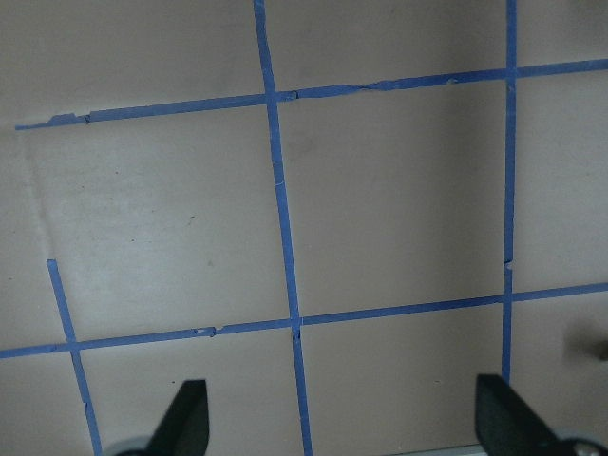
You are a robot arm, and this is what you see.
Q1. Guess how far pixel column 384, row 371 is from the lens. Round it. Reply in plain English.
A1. It's 51 centimeters away.

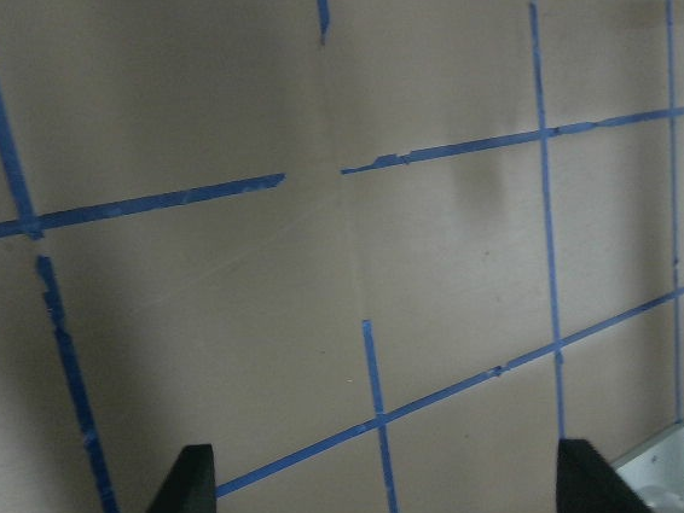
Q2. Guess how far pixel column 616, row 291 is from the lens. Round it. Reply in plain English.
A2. It's 59 centimeters away.

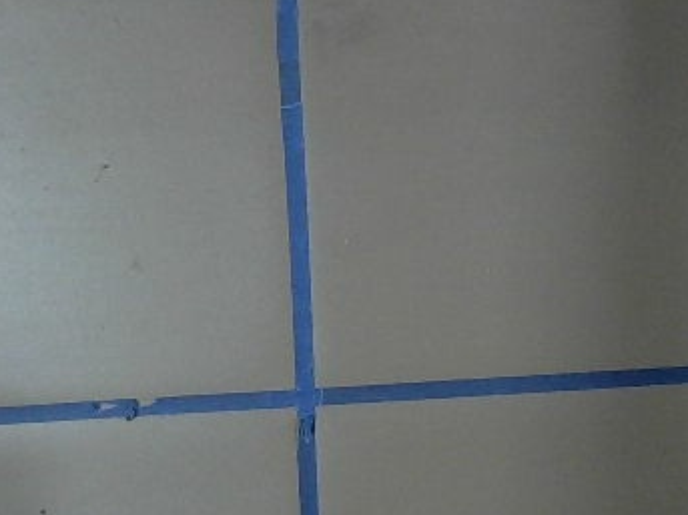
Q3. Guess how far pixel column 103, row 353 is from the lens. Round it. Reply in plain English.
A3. It's 48 centimeters away.

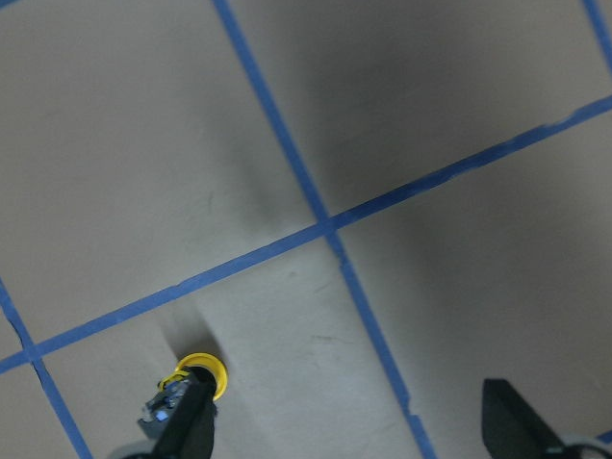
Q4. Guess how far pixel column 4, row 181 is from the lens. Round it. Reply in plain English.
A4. It's 30 centimeters away.

